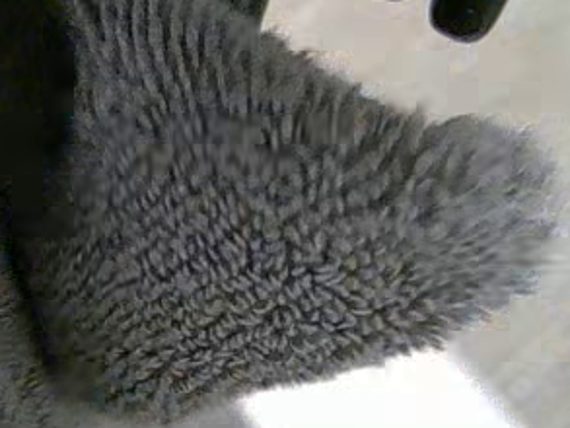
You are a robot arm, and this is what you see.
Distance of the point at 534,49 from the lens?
Roughly 72.5 centimetres
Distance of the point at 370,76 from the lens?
Roughly 81.5 centimetres
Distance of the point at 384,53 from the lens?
Roughly 81.1 centimetres
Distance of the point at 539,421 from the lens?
Roughly 66.7 centimetres
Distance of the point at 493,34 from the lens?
Roughly 74.8 centimetres
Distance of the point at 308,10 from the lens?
Roughly 87.4 centimetres
